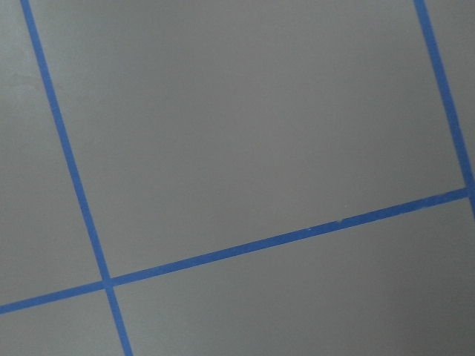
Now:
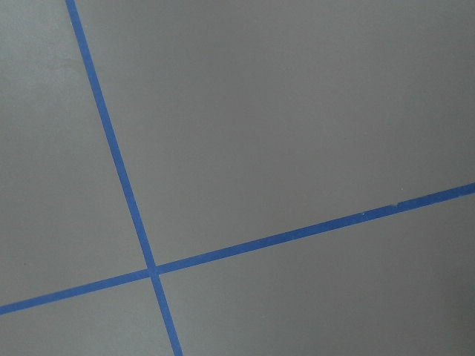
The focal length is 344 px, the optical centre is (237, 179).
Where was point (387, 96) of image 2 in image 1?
[330, 117]
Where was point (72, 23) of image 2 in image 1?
[32, 42]
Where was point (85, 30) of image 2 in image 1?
[45, 48]
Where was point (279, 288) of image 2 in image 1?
[229, 301]
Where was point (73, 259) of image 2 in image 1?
[31, 270]
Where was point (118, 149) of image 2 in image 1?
[75, 164]
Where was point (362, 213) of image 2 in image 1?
[308, 228]
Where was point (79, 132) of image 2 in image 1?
[37, 147]
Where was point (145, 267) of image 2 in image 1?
[100, 279]
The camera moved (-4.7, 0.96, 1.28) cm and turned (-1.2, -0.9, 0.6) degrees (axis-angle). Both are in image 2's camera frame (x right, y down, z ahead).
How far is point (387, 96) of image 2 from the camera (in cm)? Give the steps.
In image 1: (330, 117)
Lens distortion: small
Corrected for the turn = (330, 117) rotated by (1.2, 0.9, -0.6) degrees = (336, 108)
Shift in x = 336 - 387 = -51 px
Pixels from centre = 336 - 237 = 99 px
Depth = (focal length · move right - pixels from centre · move ahead) / shift = (344 · (-4.7) - 99 · 1.28) / (-51) = (-1616.8 - 126.72) / (-51) = -1743.52 / (-51) = 34.2 cm
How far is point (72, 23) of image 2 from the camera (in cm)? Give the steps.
In image 1: (32, 42)
Lens distortion: small
Corrected for the turn = (32, 42) rotated by (1.2, 0.9, -0.6) degrees = (36, 37)
Shift in x = 36 - 72 = -36 px
Pixels from centre = 36 - 237 = -201 px
Depth = (focal length · move right - pixels from centre · move ahead) / shift = (344 · (-4.7) - (-201) · 1.28) / (-36) = (-1616.8 - (-257.28)) / (-36) = -1359.52 / (-36) = 37.8 cm
